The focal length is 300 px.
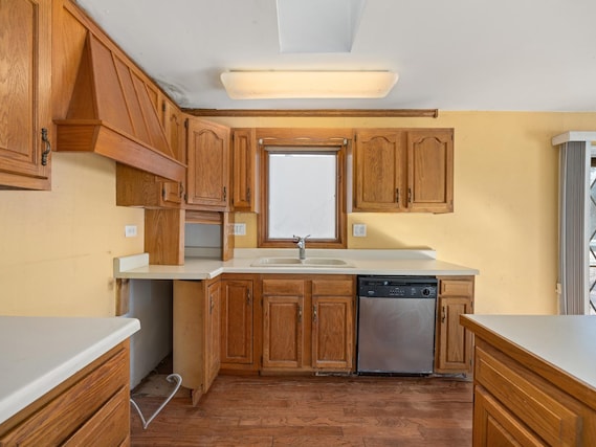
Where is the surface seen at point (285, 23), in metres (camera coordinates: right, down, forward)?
(-0.07, -1.16, 1.73)

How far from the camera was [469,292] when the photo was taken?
226 centimetres

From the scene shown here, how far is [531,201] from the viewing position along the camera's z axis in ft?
9.05

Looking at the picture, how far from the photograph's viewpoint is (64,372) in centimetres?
70

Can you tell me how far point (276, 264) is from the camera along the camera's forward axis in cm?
273

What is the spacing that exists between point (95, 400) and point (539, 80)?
3078 mm

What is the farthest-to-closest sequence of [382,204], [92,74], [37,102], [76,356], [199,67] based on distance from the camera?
1. [382,204]
2. [199,67]
3. [92,74]
4. [37,102]
5. [76,356]

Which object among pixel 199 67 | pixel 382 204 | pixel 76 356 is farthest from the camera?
pixel 382 204

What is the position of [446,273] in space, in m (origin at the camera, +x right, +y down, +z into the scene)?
(1.09, 0.37, 2.21)

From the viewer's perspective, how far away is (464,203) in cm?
277

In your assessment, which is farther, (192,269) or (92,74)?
(192,269)

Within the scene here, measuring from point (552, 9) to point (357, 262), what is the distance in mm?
1907

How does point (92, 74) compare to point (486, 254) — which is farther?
point (486, 254)

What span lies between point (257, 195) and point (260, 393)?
1516 millimetres

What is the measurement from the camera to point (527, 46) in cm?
177

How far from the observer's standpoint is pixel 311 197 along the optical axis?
112 inches

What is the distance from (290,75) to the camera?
203cm

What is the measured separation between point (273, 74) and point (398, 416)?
2.32 metres

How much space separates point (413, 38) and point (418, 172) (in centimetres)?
106

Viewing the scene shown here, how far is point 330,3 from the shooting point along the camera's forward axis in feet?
5.38

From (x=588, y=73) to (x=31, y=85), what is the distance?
3.13m

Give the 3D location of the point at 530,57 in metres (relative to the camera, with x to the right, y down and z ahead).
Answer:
(1.44, -1.03, 1.89)

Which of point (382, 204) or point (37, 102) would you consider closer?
point (37, 102)
